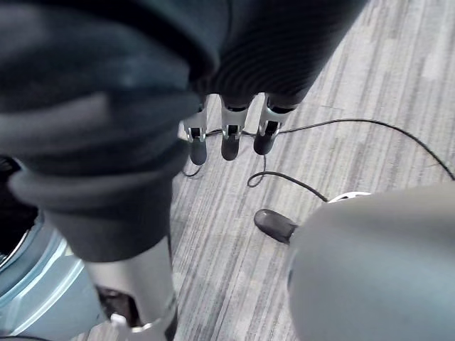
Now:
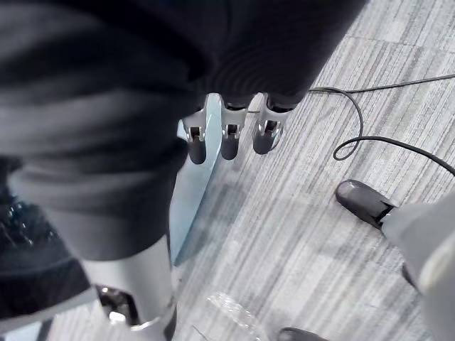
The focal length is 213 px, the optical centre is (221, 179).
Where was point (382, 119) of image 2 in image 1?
[283, 154]
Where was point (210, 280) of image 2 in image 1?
hidden
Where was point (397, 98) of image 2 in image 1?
[291, 139]
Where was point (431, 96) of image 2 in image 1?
[313, 137]
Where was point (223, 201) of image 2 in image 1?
hidden
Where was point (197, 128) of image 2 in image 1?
on the gripper
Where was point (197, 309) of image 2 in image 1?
out of view
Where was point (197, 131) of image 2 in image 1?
on the gripper
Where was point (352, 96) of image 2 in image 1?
hidden
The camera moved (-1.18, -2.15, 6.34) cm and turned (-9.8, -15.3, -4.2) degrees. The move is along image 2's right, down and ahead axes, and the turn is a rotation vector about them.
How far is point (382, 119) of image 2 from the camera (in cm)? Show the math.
In image 1: (283, 154)
Lens distortion: small
With the camera's turn undone = (283, 154) rotated by (9.8, 15.3, 4.2) degrees = (359, 118)
Disparity in x = 359 - 382 = -23 px
Pixels from centre = 359 - 221 = 138 px
Depth = (focal length * move right - pixels from centre * move ahead) / disparity = (213 * (-1.18) - 138 * 6.34) / (-23) = (-251.34 - 874.92) / (-23) = -1126.26 / (-23) = 49.0 cm
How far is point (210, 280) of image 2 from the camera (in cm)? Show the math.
In image 1: hidden, so can't triangulate
Estimated depth ≈ 69.5 cm
